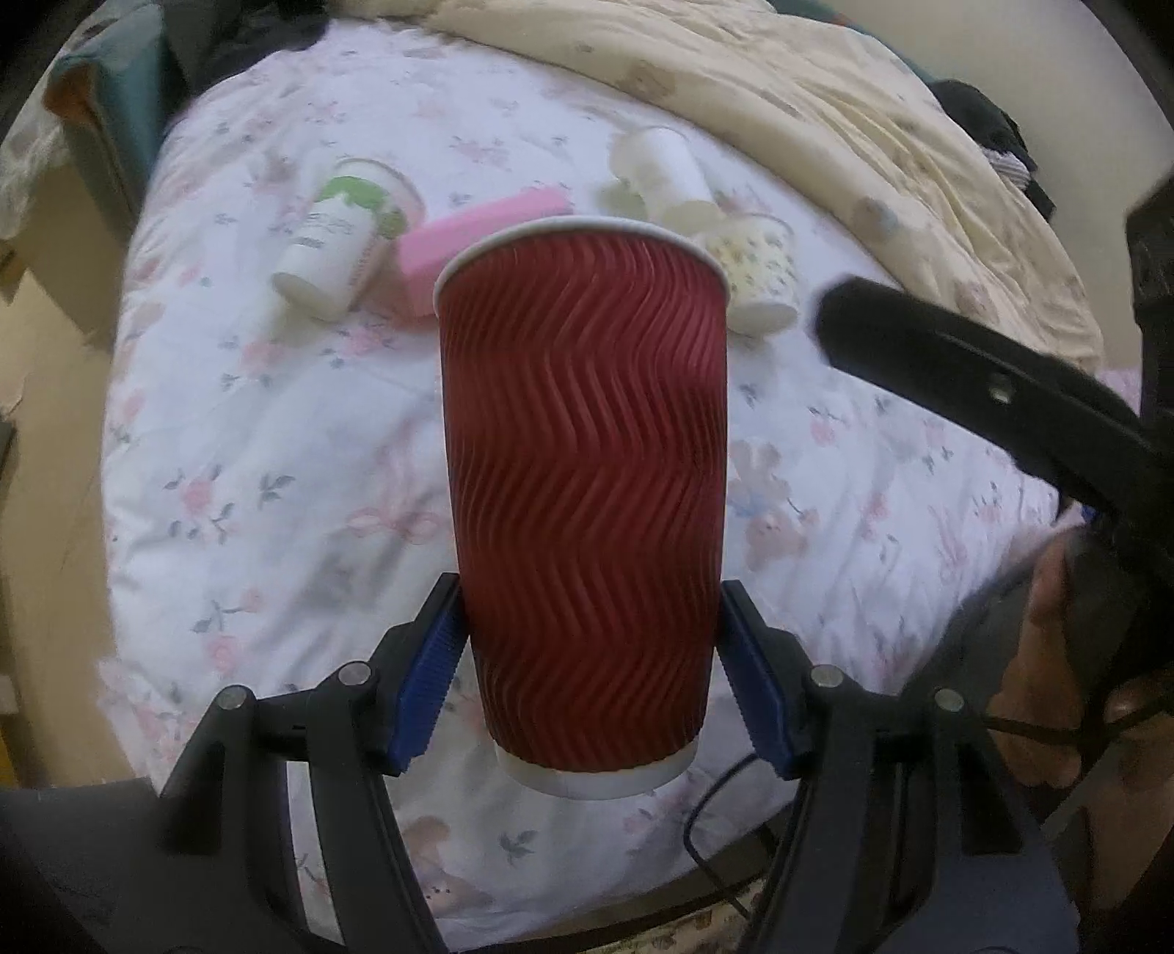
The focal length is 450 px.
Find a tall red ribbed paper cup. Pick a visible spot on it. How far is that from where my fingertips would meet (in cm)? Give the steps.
Where the fingertips would meet: pixel (589, 589), depth ≈ 13.1 cm
Tall red ribbed paper cup: pixel (585, 332), depth ≈ 8.4 cm
Forward = object depth - fingertip depth = 8.4 - 13.1 = -4.7 cm
Right of the fingertips ≈ -0.1 cm
Down from the fingertips ≈ -6.1 cm
Total distance = √(forward² + right² + down²) = √((-4.7)² + (-0.1)² + (-6.1)²) = 7.7 cm
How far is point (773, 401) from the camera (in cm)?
28.7
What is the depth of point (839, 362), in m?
0.072
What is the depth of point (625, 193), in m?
0.326
